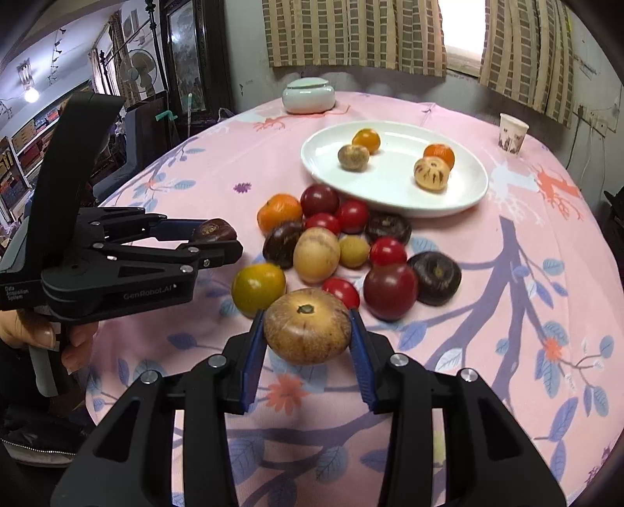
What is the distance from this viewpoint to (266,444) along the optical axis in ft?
0.359

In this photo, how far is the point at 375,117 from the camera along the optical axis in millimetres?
462

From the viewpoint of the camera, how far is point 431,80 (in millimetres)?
775

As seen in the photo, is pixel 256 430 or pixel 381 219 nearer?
pixel 256 430

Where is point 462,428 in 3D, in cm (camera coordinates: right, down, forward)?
(4.4, 4.9, 4.4)

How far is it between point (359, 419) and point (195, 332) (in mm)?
137

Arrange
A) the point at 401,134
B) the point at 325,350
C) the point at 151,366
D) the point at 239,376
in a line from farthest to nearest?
the point at 401,134, the point at 151,366, the point at 325,350, the point at 239,376

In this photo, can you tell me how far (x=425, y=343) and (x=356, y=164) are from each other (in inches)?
8.86

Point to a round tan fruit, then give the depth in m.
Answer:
(308,326), 0.097 m

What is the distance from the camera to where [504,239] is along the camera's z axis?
206 millimetres

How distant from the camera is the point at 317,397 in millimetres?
133

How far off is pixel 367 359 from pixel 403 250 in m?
0.124

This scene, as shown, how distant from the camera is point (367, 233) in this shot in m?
0.213

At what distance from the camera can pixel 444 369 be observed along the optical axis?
0.134m

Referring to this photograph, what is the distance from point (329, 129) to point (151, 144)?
1.843 m

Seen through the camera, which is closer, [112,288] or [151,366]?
[112,288]

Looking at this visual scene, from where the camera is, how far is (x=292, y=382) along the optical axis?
0.141 m

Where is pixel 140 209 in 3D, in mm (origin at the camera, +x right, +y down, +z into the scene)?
(-137, -37, 158)
